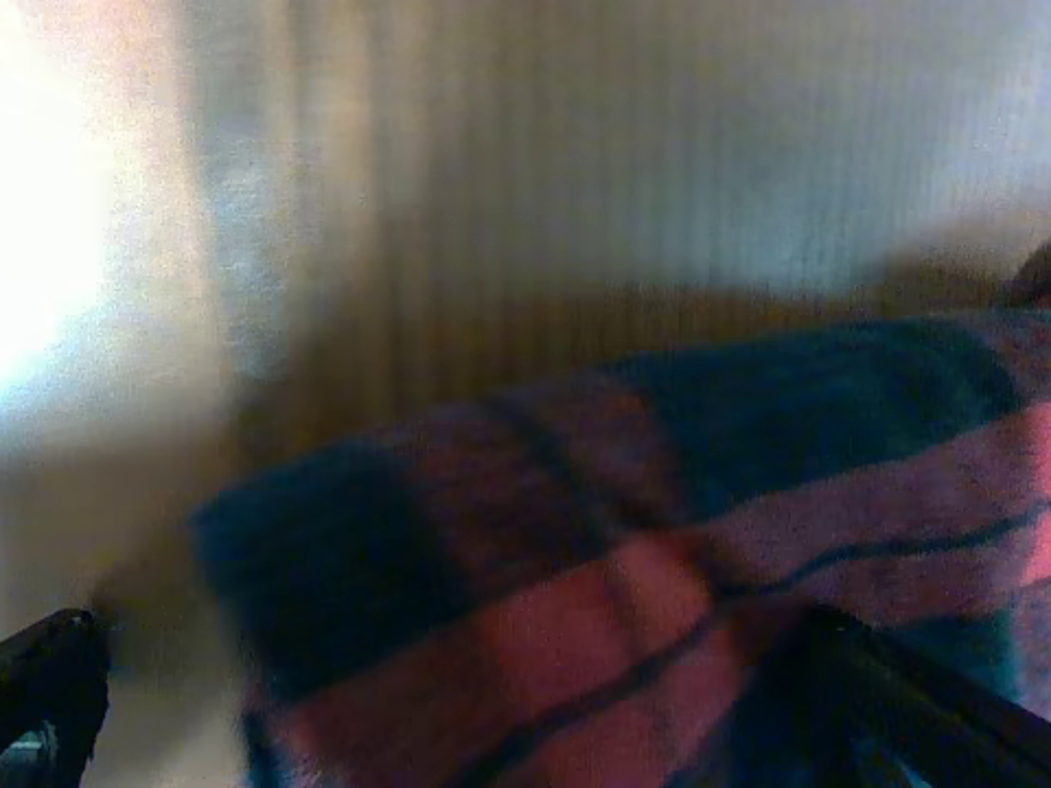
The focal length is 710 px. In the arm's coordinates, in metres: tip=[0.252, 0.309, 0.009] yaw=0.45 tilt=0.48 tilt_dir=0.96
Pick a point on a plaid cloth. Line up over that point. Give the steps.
Plaid cloth: pixel (649, 592)
Spot straight below the gripper: (427, 647)
Offset right in the picture ≈ 0.016 m
Offset up in the picture ≈ 0.017 m
Picture right, in the arm's axes = (cos(yaw), sin(yaw)) = (cos(0.45), sin(0.45)) = (0.900, 0.435)
Picture up, in the arm's axes = (-sin(yaw), cos(yaw)) = (-0.435, 0.900)
Move = offset right × picture right + offset up × picture up = 0.016 × (0.900, 0.435) + 0.017 × (-0.435, 0.900) = (0.007, 0.022) m
Goal = tip + move = (0.252, 0.309) + (0.007, 0.022) = (0.259, 0.331) m
Distance to move = √(0.007² + 0.022²) = 0.023 m
Already lined up (within 0.02 m)? 0.023 ≥ 0.02, so no
